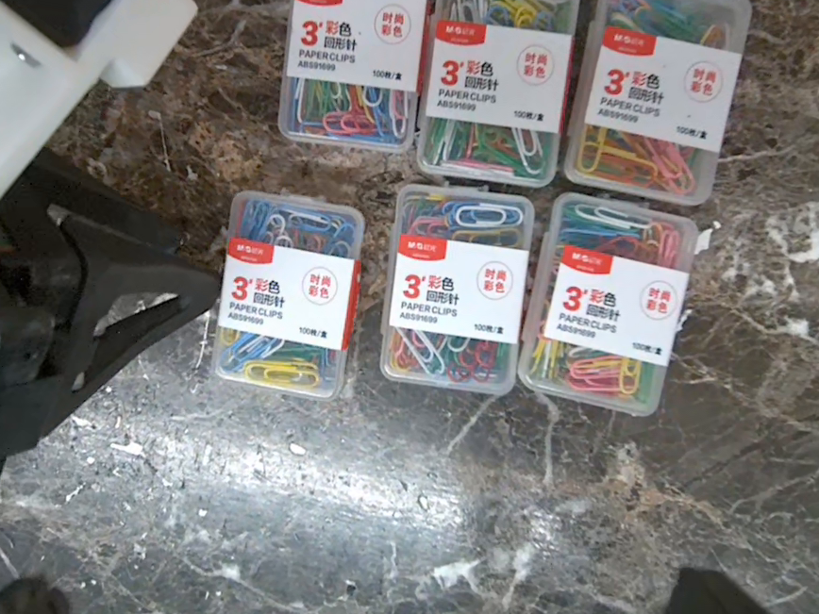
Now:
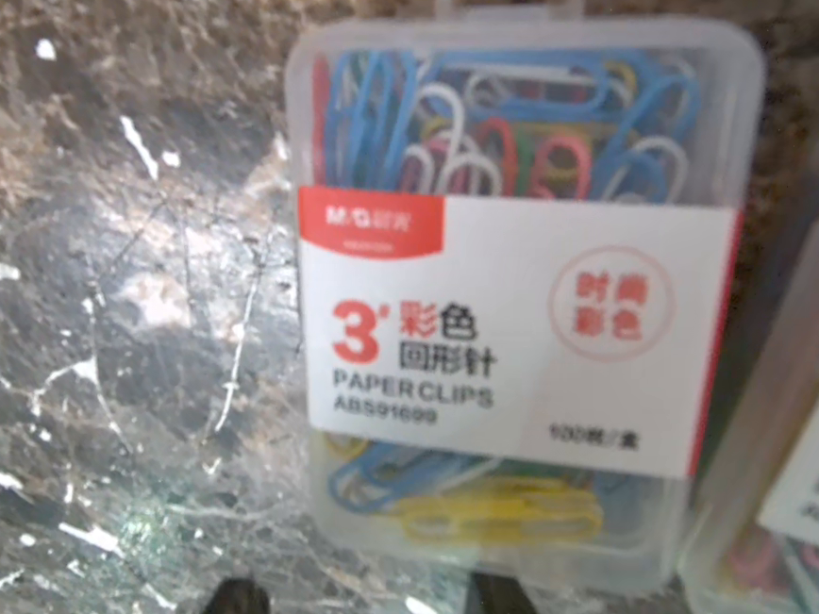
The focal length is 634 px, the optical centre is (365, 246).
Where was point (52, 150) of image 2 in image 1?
hidden
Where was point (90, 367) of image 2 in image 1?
hidden
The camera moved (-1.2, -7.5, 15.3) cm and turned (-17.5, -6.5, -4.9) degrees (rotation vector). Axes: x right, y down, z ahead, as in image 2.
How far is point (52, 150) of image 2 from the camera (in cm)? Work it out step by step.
In image 1: hidden, so can't triangulate
Estimated depth ≈ 11.0 cm
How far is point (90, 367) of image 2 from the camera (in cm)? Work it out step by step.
In image 1: hidden, so can't triangulate
Estimated depth ≈ 12.5 cm
